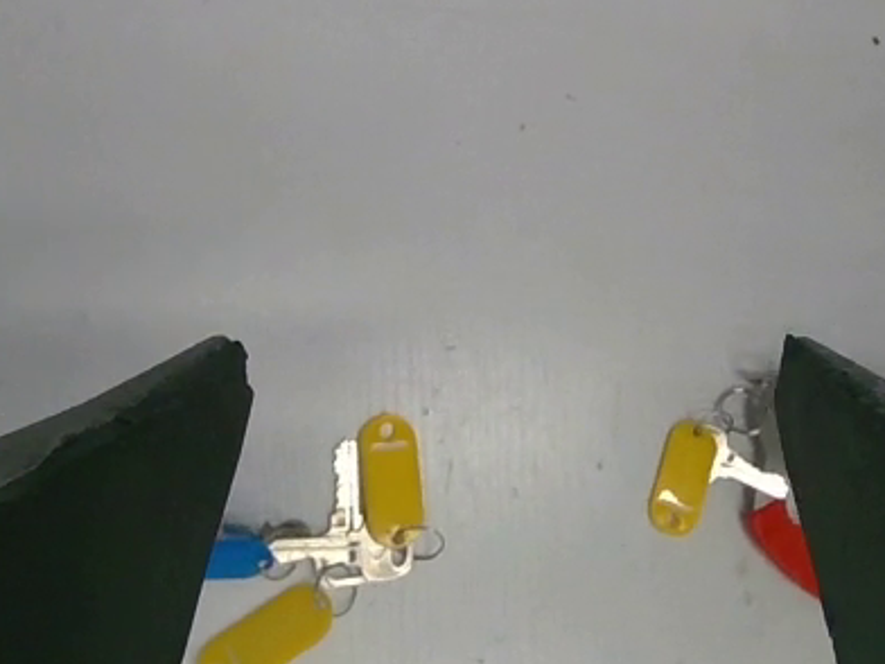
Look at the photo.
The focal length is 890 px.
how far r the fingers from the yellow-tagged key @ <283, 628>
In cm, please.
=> My estimate: 21.2 centimetres.
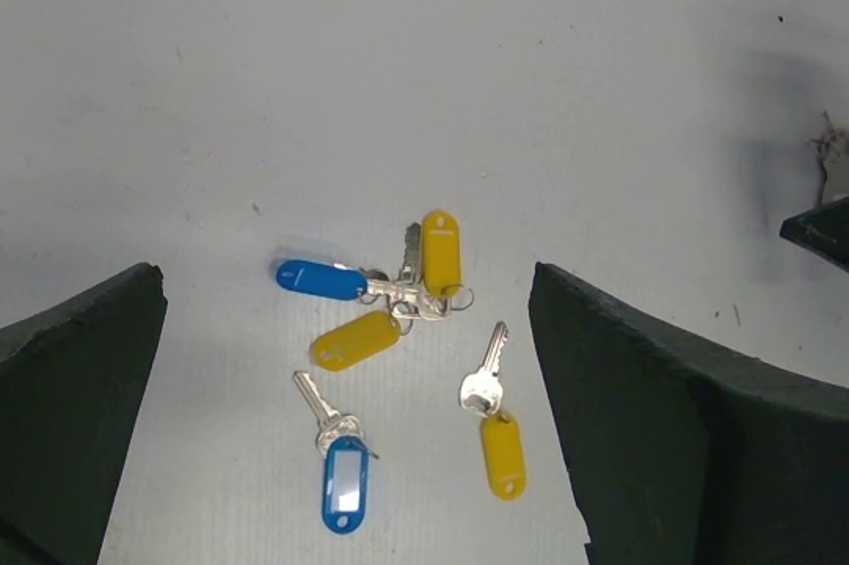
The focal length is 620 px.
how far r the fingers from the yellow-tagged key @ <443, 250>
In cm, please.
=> My estimate: 20.2 centimetres.
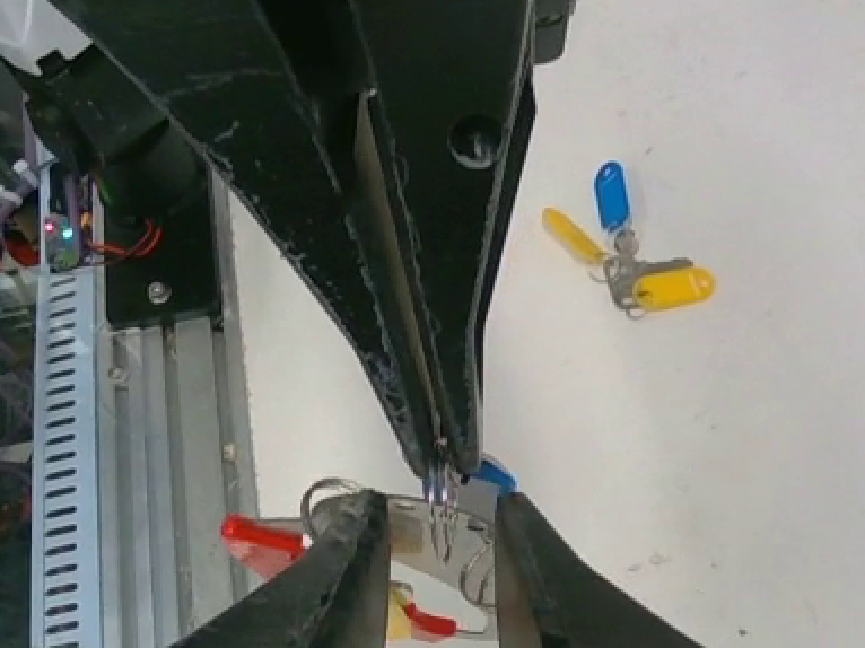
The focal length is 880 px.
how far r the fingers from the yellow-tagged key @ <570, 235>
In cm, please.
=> My estimate: 40.7 centimetres.
